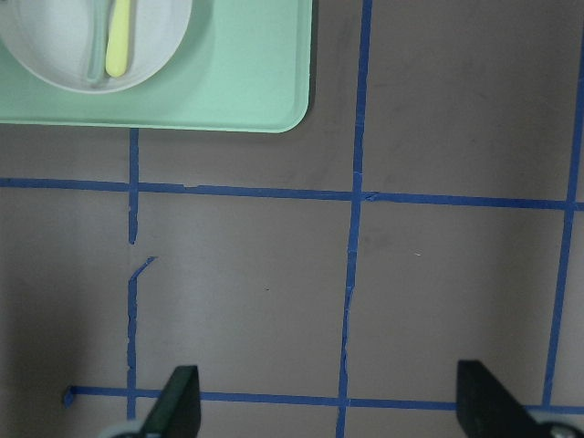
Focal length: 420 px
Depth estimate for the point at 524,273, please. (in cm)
47 cm.
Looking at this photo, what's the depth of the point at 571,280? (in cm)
47 cm.
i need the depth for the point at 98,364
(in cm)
48 cm.
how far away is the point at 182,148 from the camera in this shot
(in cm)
46 cm.
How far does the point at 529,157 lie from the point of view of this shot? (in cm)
46 cm.
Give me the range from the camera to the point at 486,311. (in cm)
47 cm.
